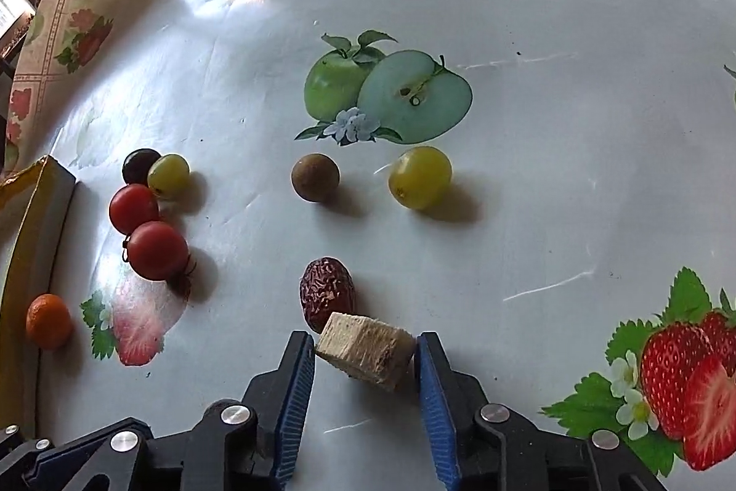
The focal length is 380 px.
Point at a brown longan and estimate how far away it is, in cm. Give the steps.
Position in the image: (315, 179)
Opposite edges: (292, 169), (338, 186)
Apparent span = √((338 − 292)² + (186 − 169)²) = 49 px
Physical span ≈ 2.2 cm
Depth = focal length × physical span / apparent span = 380 × 2.2 / 49 = 17.1 cm
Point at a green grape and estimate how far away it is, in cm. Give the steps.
Position in the image: (420, 177)
Opposite edges: (397, 202), (445, 154)
Apparent span = √((445 − 397)² + (202 − 154)²) = 68 px
Physical span ≈ 2.7 cm
Depth = focal length × physical span / apparent span = 380 × 2.7 / 68 = 15.1 cm
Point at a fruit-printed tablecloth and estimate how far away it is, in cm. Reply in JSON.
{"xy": [568, 167], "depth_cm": 14.2}
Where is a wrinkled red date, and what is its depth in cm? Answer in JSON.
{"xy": [327, 294], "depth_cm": 13.5}
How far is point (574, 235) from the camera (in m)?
0.129
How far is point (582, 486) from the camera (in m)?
0.060
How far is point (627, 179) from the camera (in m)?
0.131
